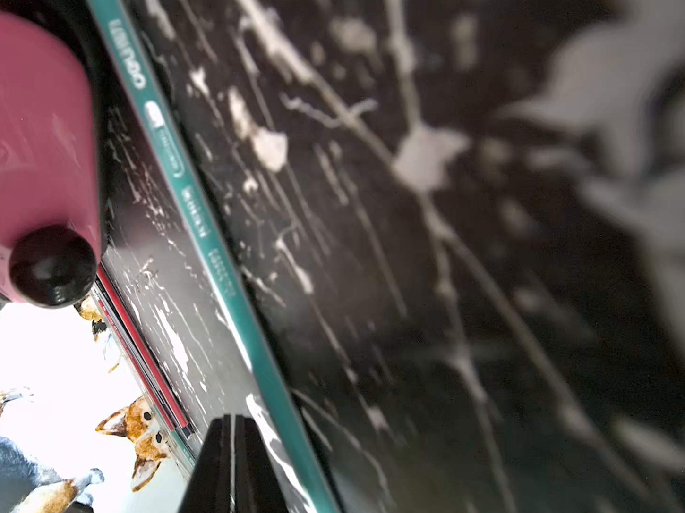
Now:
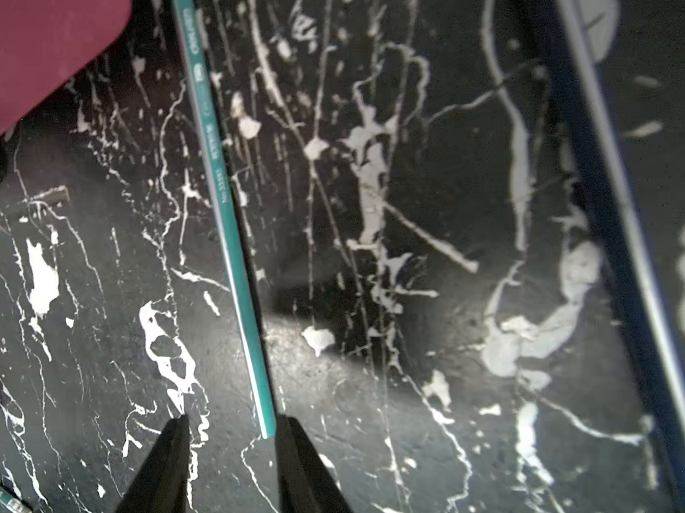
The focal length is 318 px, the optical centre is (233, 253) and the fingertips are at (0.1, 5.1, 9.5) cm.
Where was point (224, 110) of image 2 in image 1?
[227, 132]
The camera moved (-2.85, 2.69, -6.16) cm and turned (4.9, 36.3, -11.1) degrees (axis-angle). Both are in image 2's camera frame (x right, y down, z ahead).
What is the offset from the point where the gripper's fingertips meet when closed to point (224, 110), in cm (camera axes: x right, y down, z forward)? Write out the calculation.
Match in image 1: (227, 132)
Lens distortion: small
Without the rotation = (227, 132) rotated by (-4.9, -36.3, 11.1) degrees = (25, 119)
Parallax in x = 25 - 224 = -199 px
Pixels from centre = 25 - 233 = -208 px
Depth = (focal length * move right - pixels from centre * move ahead) / parallax = (318 * (-2.85) - (-208) * (-6.16)) / (-199) = (-906.3 - 1281.28) / (-199) = -2187.58 / (-199) = 11.0 cm
Right of the camera ≈ -0.3 cm
Down from the camera ≈ -4.6 cm
From the fingertips = (right, down, depth) - fingertips = (-0.3, -4.6, 11.0) - (0.1, 5.1, 9.5) = (-0.4, -9.7, 1.5) cm
Would the fingertips close on that exact spot? no
